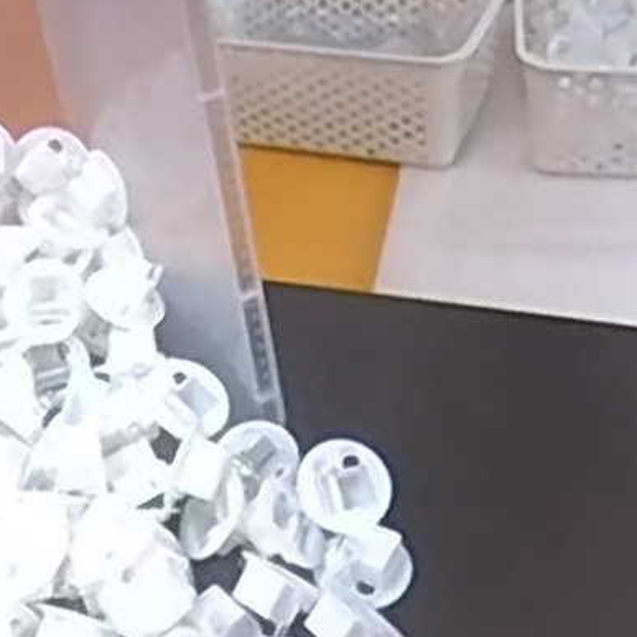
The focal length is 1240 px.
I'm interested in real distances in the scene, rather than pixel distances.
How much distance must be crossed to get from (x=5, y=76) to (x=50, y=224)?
0.224 ft

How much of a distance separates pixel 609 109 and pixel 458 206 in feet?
0.468

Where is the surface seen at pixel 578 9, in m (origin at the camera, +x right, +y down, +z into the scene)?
(0.236, -0.280, 1.118)

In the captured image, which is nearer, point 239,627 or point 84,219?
point 239,627

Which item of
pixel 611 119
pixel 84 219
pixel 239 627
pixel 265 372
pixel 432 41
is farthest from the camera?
pixel 432 41

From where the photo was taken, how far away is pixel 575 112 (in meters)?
0.981

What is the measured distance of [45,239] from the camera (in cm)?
50.9

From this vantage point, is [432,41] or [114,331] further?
[432,41]

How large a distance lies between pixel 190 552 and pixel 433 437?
0.107 m

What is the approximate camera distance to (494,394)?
497 mm

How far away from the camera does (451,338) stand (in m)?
0.519

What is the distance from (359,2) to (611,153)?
306 mm

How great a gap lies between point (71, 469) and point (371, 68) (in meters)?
0.621

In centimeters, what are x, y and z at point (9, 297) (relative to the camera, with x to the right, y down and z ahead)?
(-12.2, -0.8, 48.8)

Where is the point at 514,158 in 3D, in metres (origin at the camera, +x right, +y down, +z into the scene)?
(0.162, -0.132, 1.030)

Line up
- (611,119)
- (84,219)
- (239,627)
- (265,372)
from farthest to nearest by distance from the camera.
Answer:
(611,119)
(84,219)
(265,372)
(239,627)

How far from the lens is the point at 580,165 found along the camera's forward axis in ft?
3.316

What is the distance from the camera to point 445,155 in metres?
1.037

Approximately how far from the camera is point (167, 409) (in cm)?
46.7

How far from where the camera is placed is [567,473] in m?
0.468

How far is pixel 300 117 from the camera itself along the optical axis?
1.043m

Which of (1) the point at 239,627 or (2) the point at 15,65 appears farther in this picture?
(2) the point at 15,65

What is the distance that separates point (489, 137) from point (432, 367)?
0.585 m
